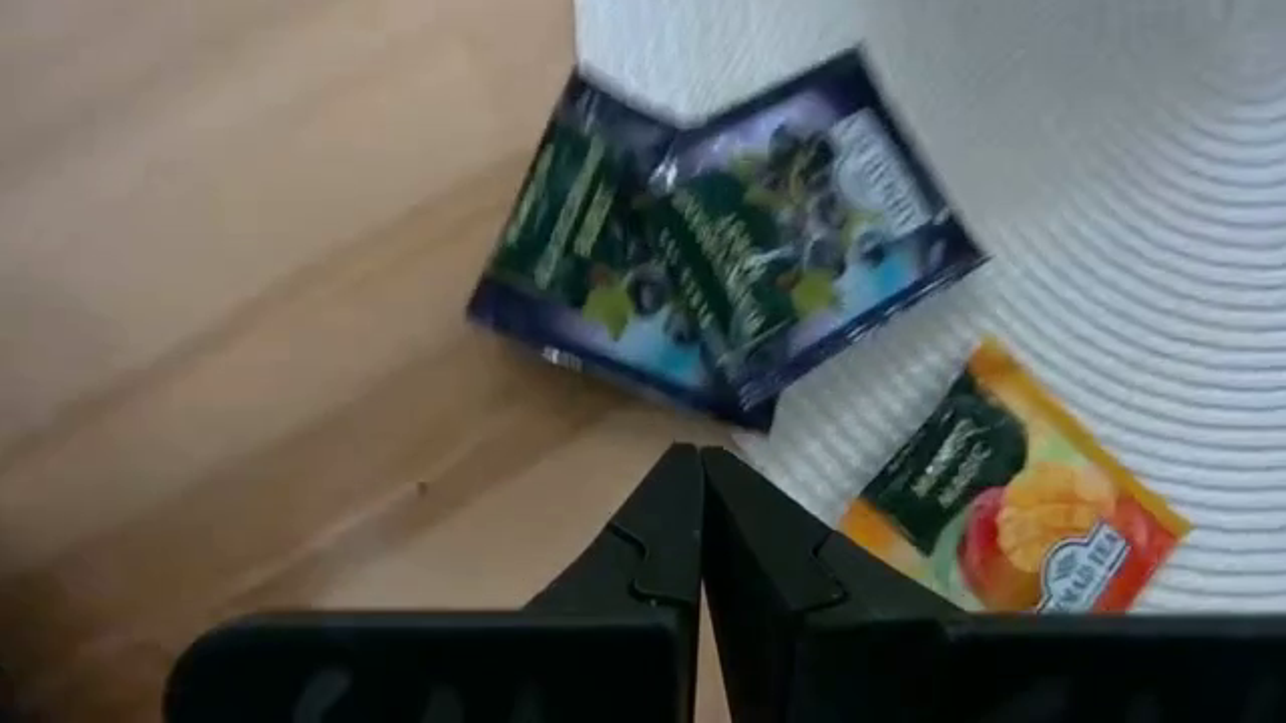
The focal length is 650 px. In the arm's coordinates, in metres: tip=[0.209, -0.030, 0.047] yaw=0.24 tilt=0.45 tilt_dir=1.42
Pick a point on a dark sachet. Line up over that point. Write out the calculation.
Dark sachet: at (810, 237)
Spot straight below the gripper: (651, 459)
Gap right in the picture ≈ 0.037 m
Gap up in the picture ≈ 0.054 m
Picture right, in the arm's axes = (cos(yaw), sin(yaw)) = (cos(0.24), sin(0.24)) = (0.971, 0.238)
Picture up, in the arm's axes = (-sin(yaw), cos(yaw)) = (-0.238, 0.971)
Move = gap right · picture right + gap up · picture up = 0.037 · (0.971, 0.238) + 0.054 · (-0.238, 0.971) = (0.023, 0.061) m
Goal = tip + move = (0.209, -0.030) + (0.023, 0.061) = (0.232, 0.031) m
Distance to move = √(0.023² + 0.061²) = 0.065 m
Lined up before the move (within 0.02 m)? 0.065 ≥ 0.02, so no
